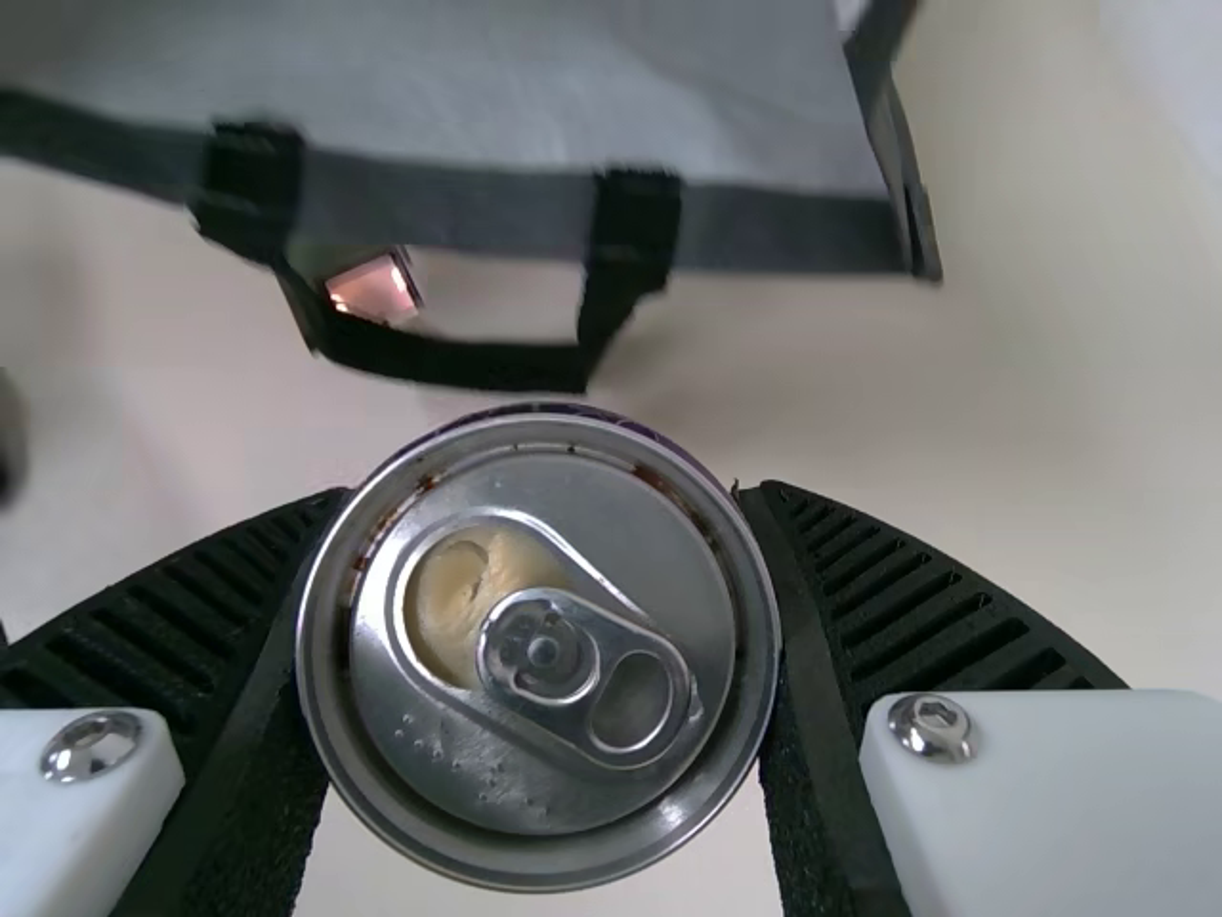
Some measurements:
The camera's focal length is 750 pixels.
- width of the can at (541,631): 5.5 cm
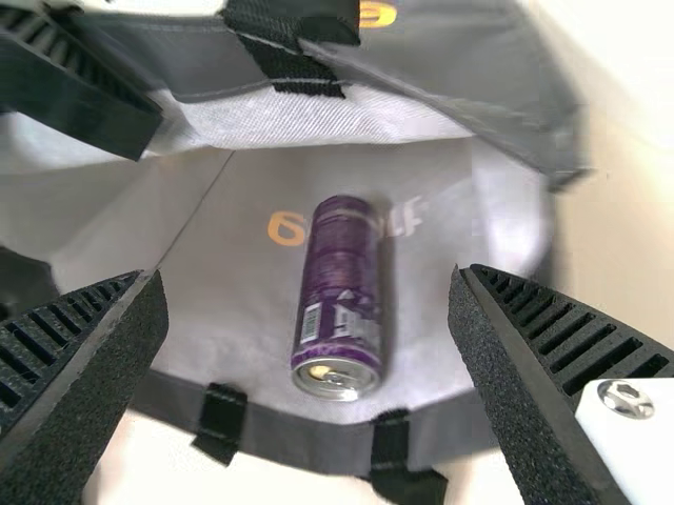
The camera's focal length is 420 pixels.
- width of the black strip at (223,412): 2.6 cm
